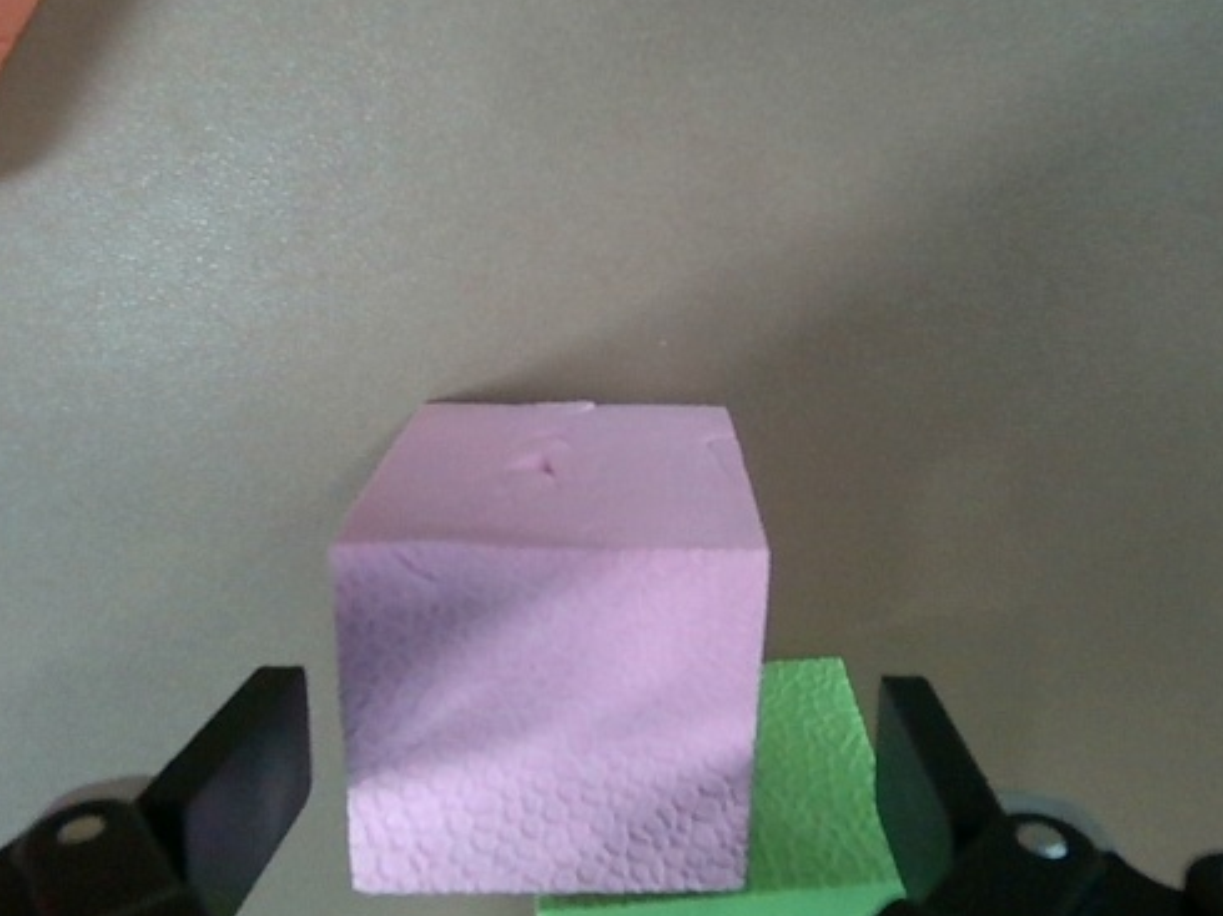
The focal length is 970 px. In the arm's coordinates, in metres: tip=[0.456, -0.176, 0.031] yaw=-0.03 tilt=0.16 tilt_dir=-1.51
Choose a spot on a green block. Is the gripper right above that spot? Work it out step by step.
Green block: pixel (822, 874)
Spot straight below the gripper: (593, 725)
Error right in the image ≈ 0.038 m
Error up in the image ≈ -0.020 m
Image right, in the arm's axes = (cos(yaw), sin(yaw)) = (cos(-0.03), sin(-0.03)) = (1.000, -0.030)
Image up, in the arm's axes = (-sin(yaw), cos(yaw)) = (0.030, 1.000)
Move = error right · image right + error up · image up = 0.038 · (1.000, -0.030) + (-0.020) · (0.030, 1.000) = (0.037, -0.021) m
Goal = tip + move = (0.456, -0.176) + (0.037, -0.021) = (0.493, -0.197) m
Length of the move = √(0.037² + (-0.021)²) = 0.043 m
Lined up (within 0.02 m)? 0.043 ≥ 0.02, so no
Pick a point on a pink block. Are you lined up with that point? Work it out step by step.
Pink block: pixel (550, 567)
Spot straight below the gripper: (593, 725)
Error right in the image ≈ -0.003 m
Error up in the image ≈ 0.041 m
Image right, in the arm's axes = (cos(yaw), sin(yaw)) = (cos(-0.03), sin(-0.03)) = (1.000, -0.030)
Image up, in the arm's axes = (-sin(yaw), cos(yaw)) = (0.030, 1.000)
Move = error right · image right + error up · image up = -0.003 · (1.000, -0.030) + 0.041 · (0.030, 1.000) = (-0.002, 0.041) m
Goal = tip + move = (0.456, -0.176) + (-0.002, 0.041) = (0.454, -0.135) m
Length of the move = √((-0.002)² + 0.041²) = 0.041 m
Lined up (within 0.02 m)? 0.041 ≥ 0.02, so no
